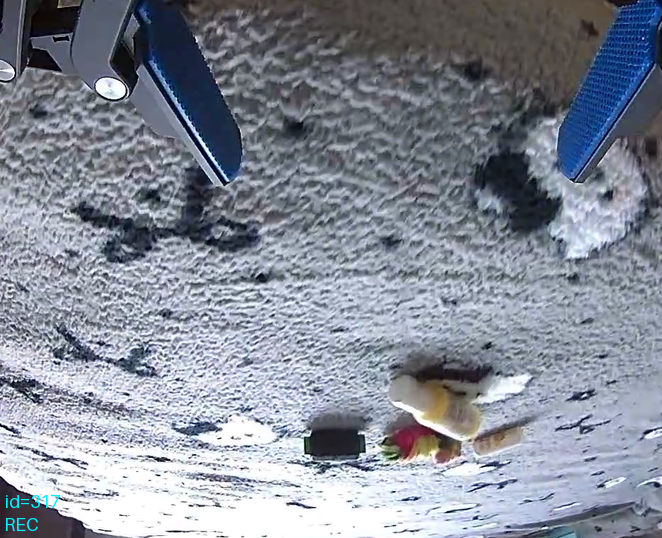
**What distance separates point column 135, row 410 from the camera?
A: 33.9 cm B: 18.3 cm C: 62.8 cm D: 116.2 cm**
A

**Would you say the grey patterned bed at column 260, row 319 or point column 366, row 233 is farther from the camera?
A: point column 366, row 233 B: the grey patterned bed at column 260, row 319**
B

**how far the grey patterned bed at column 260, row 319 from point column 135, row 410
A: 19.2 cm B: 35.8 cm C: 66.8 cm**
A

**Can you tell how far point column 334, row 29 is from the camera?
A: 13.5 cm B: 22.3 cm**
A

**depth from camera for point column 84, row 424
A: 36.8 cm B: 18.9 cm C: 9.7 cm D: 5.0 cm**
A

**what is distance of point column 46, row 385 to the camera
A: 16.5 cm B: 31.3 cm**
B

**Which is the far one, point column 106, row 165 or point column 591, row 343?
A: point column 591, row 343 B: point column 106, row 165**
A

